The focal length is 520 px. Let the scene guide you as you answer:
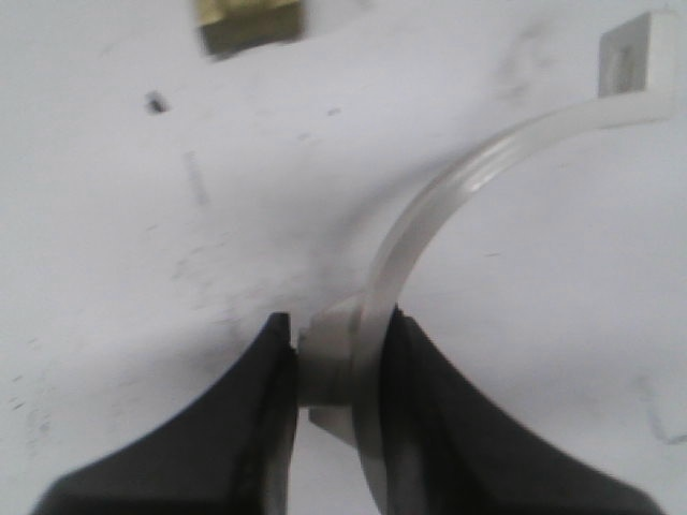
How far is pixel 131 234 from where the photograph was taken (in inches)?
7.22

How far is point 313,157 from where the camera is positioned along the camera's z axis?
0.187 meters

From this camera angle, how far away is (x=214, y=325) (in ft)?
0.604

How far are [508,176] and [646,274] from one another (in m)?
0.062

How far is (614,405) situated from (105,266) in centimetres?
18.7

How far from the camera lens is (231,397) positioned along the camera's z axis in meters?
0.084

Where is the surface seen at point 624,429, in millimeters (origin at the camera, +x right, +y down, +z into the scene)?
(101, 71, 191)

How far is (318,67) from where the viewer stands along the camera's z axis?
7.38 inches

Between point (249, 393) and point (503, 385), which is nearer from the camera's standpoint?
point (249, 393)

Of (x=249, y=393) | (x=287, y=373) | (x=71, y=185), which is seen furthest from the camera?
(x=71, y=185)

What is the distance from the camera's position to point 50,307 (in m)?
0.181

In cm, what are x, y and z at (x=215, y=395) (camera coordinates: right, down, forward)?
(-2.1, 2.6, 8.5)

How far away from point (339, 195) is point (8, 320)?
0.121 meters

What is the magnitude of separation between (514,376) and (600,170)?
81 millimetres

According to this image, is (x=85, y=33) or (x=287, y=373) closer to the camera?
(x=287, y=373)

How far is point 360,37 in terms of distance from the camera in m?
0.188

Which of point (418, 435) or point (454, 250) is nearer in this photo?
point (418, 435)

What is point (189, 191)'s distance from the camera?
18.4 cm

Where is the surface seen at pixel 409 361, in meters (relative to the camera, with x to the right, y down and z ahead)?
(0.013, 0.025, 0.101)

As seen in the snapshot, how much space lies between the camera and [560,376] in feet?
0.625

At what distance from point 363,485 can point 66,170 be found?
0.494 feet

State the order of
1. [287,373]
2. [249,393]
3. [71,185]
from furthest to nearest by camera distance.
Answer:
[71,185] → [287,373] → [249,393]

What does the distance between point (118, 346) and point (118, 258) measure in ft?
0.099
